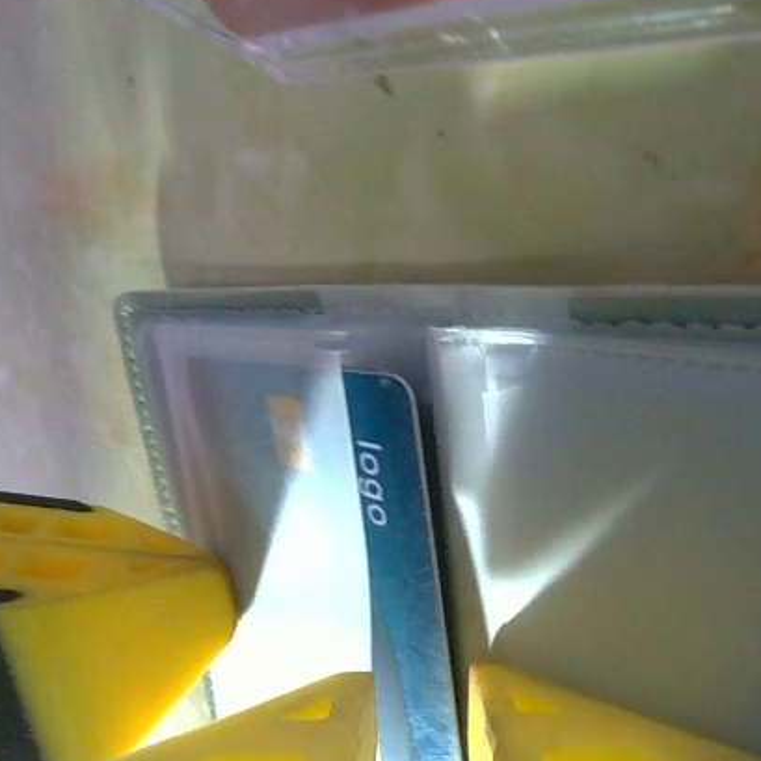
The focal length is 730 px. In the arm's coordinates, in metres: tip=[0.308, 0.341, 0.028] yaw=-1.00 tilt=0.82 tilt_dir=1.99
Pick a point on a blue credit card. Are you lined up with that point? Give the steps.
Blue credit card: pixel (395, 512)
Spot straight below the gripper: (441, 691)
Error right in the image ≈ -0.007 m
Error up in the image ≈ 0.023 m
Image right, in the arm's axes = (cos(yaw), sin(yaw)) = (cos(-1.00), sin(-1.00)) = (0.540, -0.841)
Image up, in the arm's axes = (-sin(yaw), cos(yaw)) = (0.841, 0.540)
Move = error right × image right + error up × image up = -0.007 × (0.540, -0.841) + 0.023 × (0.841, 0.540) = (0.016, 0.018) m
Goal = tip + move = (0.308, 0.341) + (0.016, 0.018) = (0.324, 0.359) m
Length of the move = √(0.016² + 0.018²) = 0.024 m
Lined up (within 0.02 m)? 0.024 ≥ 0.02, so no
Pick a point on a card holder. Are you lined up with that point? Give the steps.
Card holder: pixel (739, 531)
Spot straight below the gripper: (441, 691)
Error right in the image ≈ 0.033 m
Error up in the image ≈ 0.032 m
Image right, in the arm's axes = (cos(yaw), sin(yaw)) = (cos(-1.00), sin(-1.00)) = (0.540, -0.841)
Image up, in the arm's axes = (-sin(yaw), cos(yaw)) = (0.841, 0.540)
Move = error right × image right + error up × image up = 0.033 × (0.540, -0.841) + 0.032 × (0.841, 0.540) = (0.045, -0.010) m
Goal = tip + move = (0.308, 0.341) + (0.045, -0.010) = (0.353, 0.331) m
Length of the move = √(0.045² + (-0.010)²) = 0.046 m
Lined up (within 0.02 m)? 0.046 ≥ 0.02, so no
